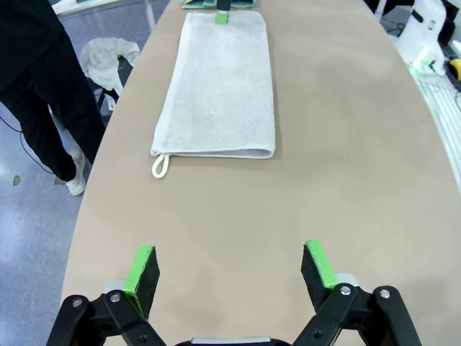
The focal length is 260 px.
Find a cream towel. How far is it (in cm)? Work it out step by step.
Location: (220, 86)
Edge pixels: (166, 95), (272, 89)
Size in pixels = sqrt((272 - 166)^2 + (95 - 89)^2) = 106 px
Actual size ≈ 18.0 cm
Depth = focal length * actual size / size in pixels = 260 * 18.0 / 106 = 44.2 cm
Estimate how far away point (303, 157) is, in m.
0.36
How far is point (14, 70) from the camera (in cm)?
53.5
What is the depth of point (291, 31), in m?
0.52
